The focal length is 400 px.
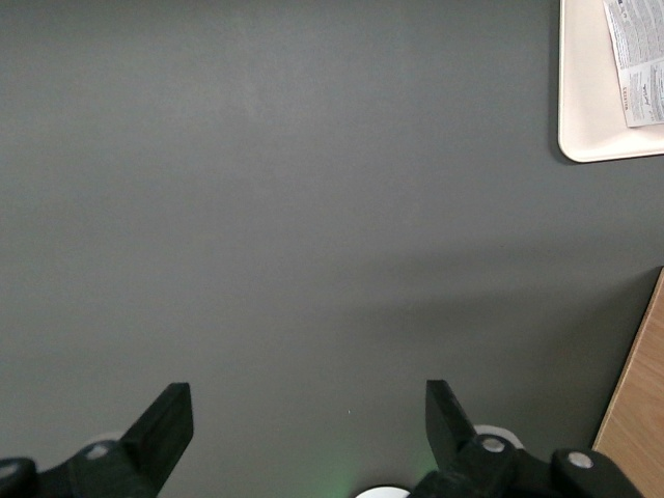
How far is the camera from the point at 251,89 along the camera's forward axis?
1.744 feet

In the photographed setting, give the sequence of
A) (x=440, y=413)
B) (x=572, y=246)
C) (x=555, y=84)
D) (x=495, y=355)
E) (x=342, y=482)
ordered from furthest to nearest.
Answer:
(x=342, y=482), (x=495, y=355), (x=572, y=246), (x=555, y=84), (x=440, y=413)

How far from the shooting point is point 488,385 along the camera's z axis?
24.30 inches

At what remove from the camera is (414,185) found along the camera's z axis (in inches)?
21.69

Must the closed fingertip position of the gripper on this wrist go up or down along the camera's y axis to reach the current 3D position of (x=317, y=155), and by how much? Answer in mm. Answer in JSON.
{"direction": "up", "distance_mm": 188}

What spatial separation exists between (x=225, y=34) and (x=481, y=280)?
48.1cm

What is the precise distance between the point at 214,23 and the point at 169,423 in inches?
20.95

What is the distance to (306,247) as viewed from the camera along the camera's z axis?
57.9 centimetres

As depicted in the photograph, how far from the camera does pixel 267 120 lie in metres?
0.540

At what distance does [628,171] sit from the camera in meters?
0.534

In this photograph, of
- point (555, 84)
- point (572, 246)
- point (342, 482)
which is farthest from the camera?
point (342, 482)

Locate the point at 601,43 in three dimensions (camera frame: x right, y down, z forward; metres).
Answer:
(0.331, -0.263, 0.498)

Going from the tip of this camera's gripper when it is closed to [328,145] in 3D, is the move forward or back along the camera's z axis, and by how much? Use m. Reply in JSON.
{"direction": "forward", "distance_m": 0.380}

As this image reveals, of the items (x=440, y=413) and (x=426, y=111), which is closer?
(x=440, y=413)

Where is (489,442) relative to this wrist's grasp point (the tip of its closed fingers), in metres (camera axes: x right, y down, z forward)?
(0.051, -0.005, -0.062)

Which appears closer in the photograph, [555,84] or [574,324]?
[555,84]

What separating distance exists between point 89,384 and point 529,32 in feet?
2.698

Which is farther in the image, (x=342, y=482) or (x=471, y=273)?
(x=342, y=482)

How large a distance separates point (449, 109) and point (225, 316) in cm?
43.4

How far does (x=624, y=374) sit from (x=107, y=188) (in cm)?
79.6

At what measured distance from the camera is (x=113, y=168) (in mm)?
565

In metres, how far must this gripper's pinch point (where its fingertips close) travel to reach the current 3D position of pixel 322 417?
0.524

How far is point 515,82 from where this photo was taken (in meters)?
0.515

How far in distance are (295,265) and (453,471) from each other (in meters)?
0.503

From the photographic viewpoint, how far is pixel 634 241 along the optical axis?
555mm

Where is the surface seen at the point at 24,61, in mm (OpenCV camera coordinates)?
(-414, -257, 536)

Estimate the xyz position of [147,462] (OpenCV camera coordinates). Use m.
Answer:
(-0.054, 0.060, 0.115)
